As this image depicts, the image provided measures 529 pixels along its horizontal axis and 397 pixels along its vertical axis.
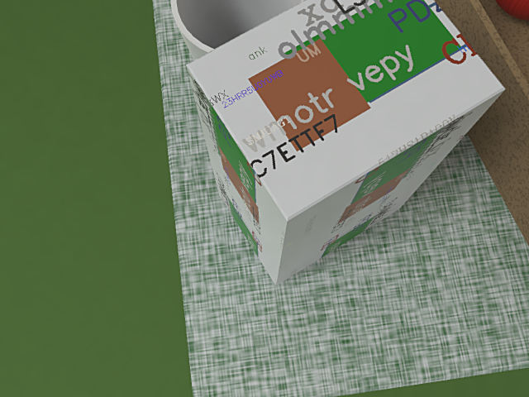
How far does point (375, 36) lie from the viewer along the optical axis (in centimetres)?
20.6

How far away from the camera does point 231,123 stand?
19.7 centimetres

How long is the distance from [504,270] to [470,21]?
148 millimetres

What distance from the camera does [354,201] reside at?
231 millimetres

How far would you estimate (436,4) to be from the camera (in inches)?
8.26

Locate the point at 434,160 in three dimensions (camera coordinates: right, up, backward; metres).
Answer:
(0.075, 0.017, -0.256)

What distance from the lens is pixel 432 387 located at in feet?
3.986

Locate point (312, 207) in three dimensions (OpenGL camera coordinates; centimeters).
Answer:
(1.6, -0.3, -19.2)

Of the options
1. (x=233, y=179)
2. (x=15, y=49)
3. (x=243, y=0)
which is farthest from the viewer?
(x=15, y=49)

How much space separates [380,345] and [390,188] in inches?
4.80

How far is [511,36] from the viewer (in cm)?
39.0

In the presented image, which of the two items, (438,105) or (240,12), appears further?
(240,12)

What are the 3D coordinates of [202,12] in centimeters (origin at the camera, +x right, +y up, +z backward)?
(-3.6, 10.8, -33.7)

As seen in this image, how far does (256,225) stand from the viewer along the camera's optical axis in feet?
0.885

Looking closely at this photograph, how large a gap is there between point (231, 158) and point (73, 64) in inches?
51.85

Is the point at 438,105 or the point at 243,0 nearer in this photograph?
the point at 438,105

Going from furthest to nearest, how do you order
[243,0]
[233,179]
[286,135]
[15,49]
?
[15,49]
[243,0]
[233,179]
[286,135]

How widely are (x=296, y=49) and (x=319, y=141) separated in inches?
1.40

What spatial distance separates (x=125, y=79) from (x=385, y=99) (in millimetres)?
1293

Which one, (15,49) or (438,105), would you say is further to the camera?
(15,49)

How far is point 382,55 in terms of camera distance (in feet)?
0.669

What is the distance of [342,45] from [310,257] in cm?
14.1

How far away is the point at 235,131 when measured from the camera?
0.196 meters
